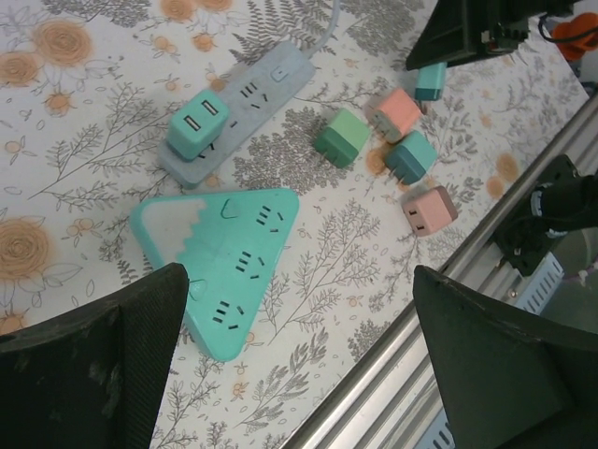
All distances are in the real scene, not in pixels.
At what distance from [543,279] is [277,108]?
40.1cm

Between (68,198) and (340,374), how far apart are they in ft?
0.908

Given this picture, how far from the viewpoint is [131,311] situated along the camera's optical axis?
101 mm

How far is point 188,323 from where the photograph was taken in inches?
10.89

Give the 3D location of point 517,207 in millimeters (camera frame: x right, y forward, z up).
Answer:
(282, 461, 23)

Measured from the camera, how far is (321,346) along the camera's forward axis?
338 millimetres

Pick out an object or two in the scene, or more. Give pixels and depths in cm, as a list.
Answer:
- teal triangular plastic power strip (228, 267): 28.3 cm
- long grey power strip (266, 83): 33.4 cm

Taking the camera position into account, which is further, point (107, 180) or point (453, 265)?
point (453, 265)

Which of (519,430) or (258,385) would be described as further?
(258,385)

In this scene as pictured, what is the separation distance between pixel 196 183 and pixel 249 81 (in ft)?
0.350

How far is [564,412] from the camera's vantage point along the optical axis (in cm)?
6.3

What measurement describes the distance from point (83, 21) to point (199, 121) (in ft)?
0.528

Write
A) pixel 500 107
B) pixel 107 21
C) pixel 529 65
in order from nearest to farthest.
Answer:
1. pixel 107 21
2. pixel 500 107
3. pixel 529 65

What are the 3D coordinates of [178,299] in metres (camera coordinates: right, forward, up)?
(-0.044, 0.139, -0.028)

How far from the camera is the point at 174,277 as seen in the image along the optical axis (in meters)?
0.134

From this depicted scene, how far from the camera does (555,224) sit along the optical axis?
17.78 inches

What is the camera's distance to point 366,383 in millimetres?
349

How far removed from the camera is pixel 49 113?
28.8 centimetres
